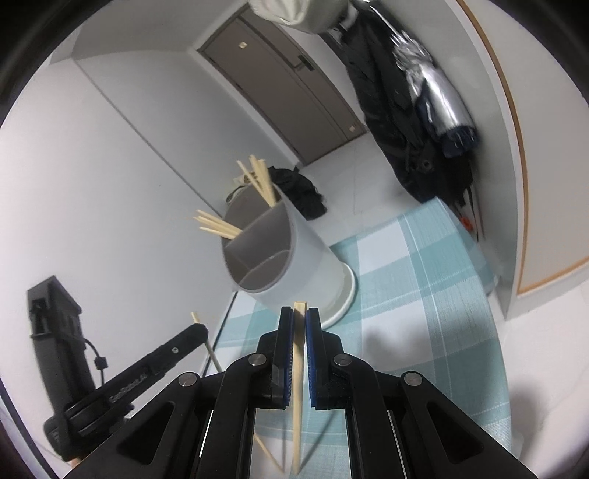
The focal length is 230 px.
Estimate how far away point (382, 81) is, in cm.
28.8
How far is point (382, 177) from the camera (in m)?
1.296
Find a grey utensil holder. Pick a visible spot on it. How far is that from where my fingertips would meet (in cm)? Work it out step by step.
Where the fingertips would meet: at (302, 317), depth: about 12.9 cm
Grey utensil holder: at (295, 254), depth: about 22.2 cm
Ahead = object depth - fingertip depth = 22.2 - 12.9 = 9.3 cm
Right of the fingertips: about -0.6 cm
Down from the fingertips: about -3.7 cm
Total distance = sqrt(ahead^2 + right^2 + down^2) = sqrt(9.3^2 + (-0.6)^2 + (-3.7)^2) = 10.0 cm
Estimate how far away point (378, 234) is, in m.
0.333
